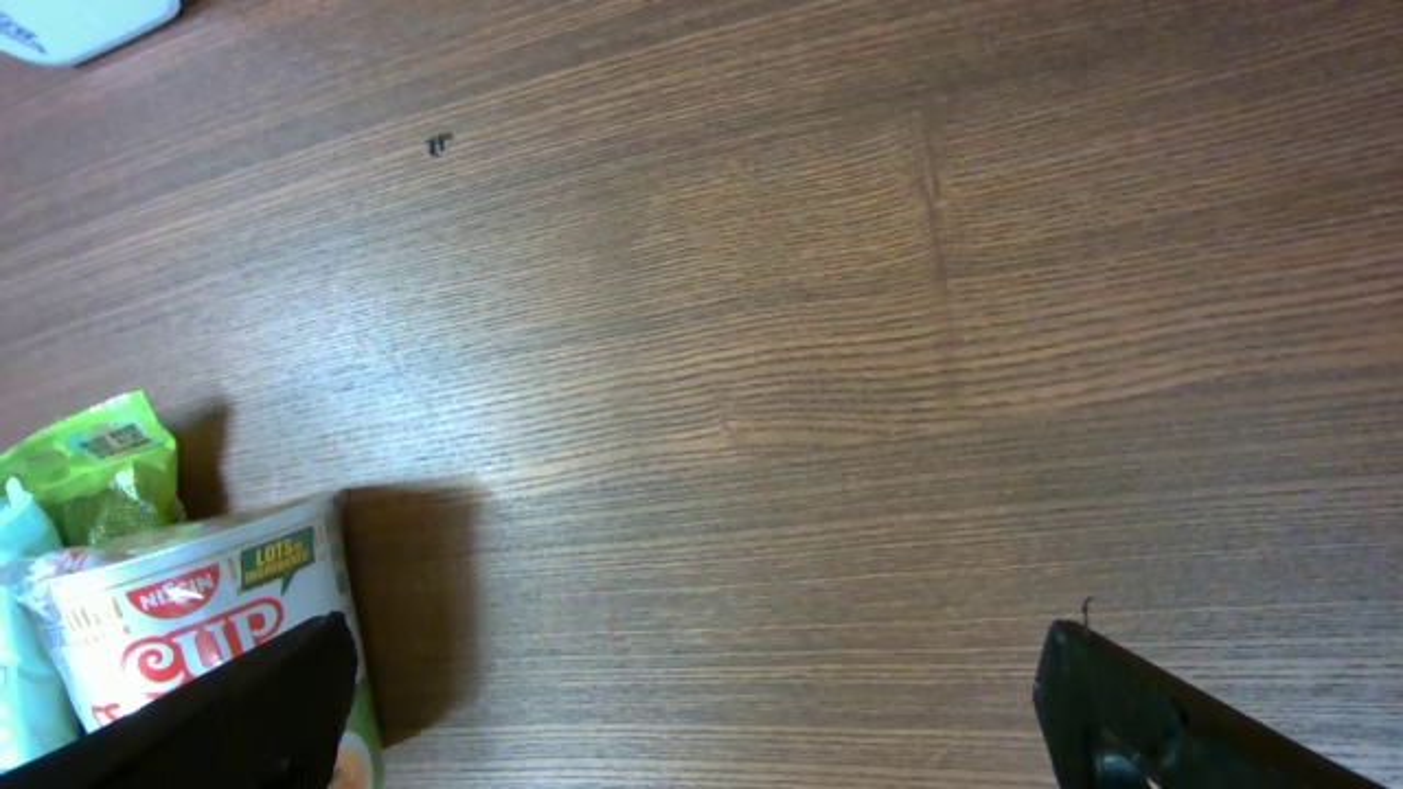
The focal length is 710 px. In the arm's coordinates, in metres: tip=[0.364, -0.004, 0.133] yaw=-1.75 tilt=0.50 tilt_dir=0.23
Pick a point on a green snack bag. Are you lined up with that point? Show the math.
Green snack bag: pixel (95, 463)
Going straight down, the gripper lands at: (791, 510)
Offset right in the picture ~ -0.276 m
Offset up in the picture ~ 0.010 m
Picture right, in the arm's axes = (cos(yaw), sin(yaw)) = (cos(-1.75), sin(-1.75)) = (-0.178, -0.984)
Picture up, in the arm's axes = (-sin(yaw), cos(yaw)) = (0.984, -0.178)
Move = offset right * picture right + offset up * picture up = -0.276 * (-0.178, -0.984) + 0.010 * (0.984, -0.178) = (0.059, 0.270) m
Goal = tip + move = (0.364, -0.004) + (0.059, 0.270) = (0.423, 0.266) m
Distance to move = sqrt(0.059**2 + 0.270**2) = 0.276 m
Lined up (within 0.02 m)? 0.276 >= 0.02, so no
